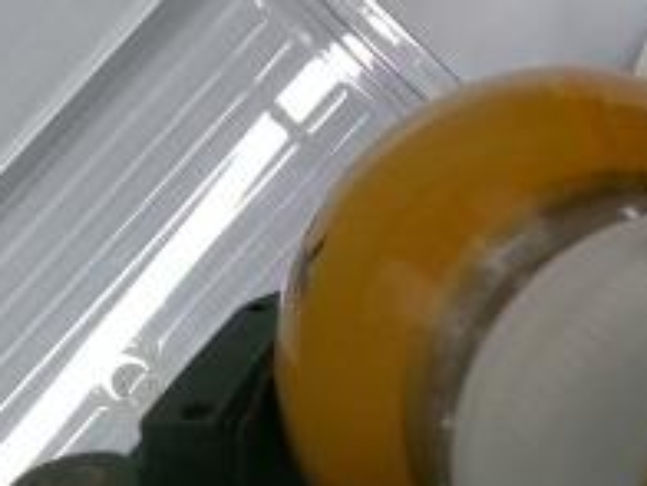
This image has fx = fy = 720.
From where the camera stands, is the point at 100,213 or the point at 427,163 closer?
the point at 427,163
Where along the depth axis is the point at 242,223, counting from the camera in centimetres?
approximately 24.5 cm
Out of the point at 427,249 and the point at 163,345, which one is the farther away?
the point at 163,345
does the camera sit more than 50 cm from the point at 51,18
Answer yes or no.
no
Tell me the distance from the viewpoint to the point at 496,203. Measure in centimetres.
approximately 7.7 cm
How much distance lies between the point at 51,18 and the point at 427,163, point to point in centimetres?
approximately 19.3 cm
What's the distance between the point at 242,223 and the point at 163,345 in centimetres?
approximately 4.8 cm
